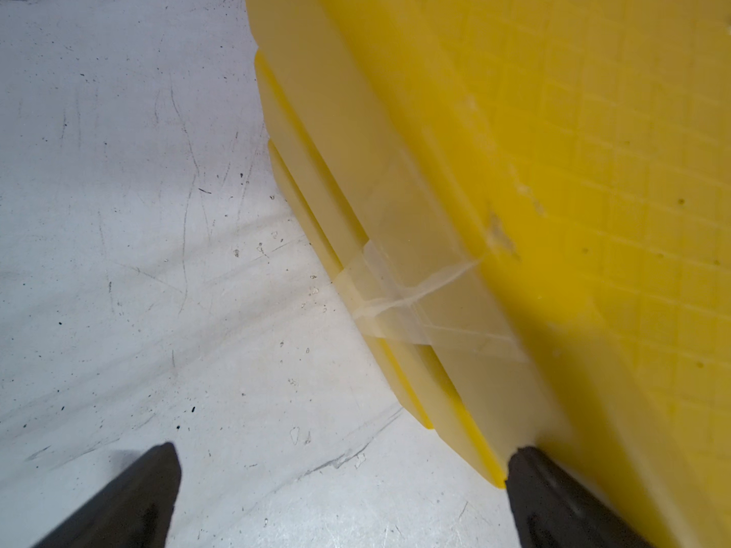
Operator: Estimate how far from the lens the surface at [251, 105] is.
Robot: 11.5 inches
Operator: Which of the surface at [227, 130] and the surface at [651, 404] is the camera farther from?
Robot: the surface at [227, 130]
Operator: Estimate the camera's range to the surface at [182, 110].
Robot: 11.0 inches
Operator: Work out how far the surface at [171, 209] is from the camera's viewpoint.
Robot: 10.6 inches
